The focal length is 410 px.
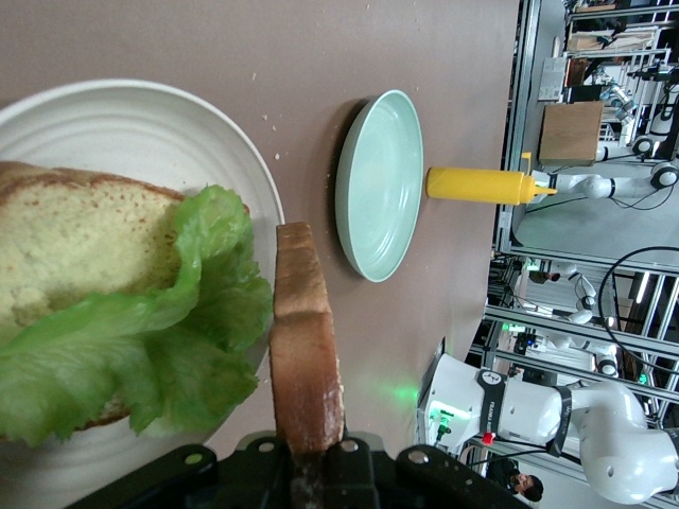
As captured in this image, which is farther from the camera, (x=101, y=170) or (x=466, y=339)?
(x=466, y=339)

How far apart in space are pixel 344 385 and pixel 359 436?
1.211 feet

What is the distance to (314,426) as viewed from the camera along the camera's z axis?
11.5cm

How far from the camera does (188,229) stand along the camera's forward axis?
18.6 centimetres

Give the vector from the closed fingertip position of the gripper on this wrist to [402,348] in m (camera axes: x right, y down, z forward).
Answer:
(0.107, 0.083, 0.503)

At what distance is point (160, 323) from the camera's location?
17.2 centimetres

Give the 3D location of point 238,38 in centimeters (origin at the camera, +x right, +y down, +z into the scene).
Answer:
(-6.5, -13.7, 25.3)

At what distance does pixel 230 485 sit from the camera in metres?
0.096

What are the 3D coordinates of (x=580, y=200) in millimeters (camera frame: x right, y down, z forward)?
(1424, -348, 2442)

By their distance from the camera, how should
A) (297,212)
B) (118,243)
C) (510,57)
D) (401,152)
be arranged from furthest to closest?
1. (510,57)
2. (401,152)
3. (297,212)
4. (118,243)

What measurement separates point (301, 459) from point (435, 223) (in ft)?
2.121

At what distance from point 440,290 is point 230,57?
67.6cm

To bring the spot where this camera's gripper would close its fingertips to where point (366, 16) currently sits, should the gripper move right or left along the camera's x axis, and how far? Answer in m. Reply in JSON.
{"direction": "right", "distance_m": 0.033}

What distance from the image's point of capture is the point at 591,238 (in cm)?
226.8

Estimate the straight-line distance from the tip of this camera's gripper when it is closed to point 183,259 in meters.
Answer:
0.087

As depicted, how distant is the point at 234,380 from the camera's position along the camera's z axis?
0.704 feet

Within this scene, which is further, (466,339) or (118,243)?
(466,339)

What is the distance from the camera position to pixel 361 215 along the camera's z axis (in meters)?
0.435

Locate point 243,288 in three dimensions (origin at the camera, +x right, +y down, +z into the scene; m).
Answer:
(-0.056, 0.017, 0.233)

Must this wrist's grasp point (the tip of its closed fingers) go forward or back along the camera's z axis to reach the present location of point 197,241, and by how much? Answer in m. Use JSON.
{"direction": "forward", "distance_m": 0.027}

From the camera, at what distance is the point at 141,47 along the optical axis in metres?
0.200

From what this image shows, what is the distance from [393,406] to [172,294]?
0.572 metres

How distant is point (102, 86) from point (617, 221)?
2693mm

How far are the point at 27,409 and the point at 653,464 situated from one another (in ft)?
2.802

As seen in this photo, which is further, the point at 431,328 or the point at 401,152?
the point at 431,328

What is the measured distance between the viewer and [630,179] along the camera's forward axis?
225.5cm

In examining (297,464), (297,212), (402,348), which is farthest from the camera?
(402,348)
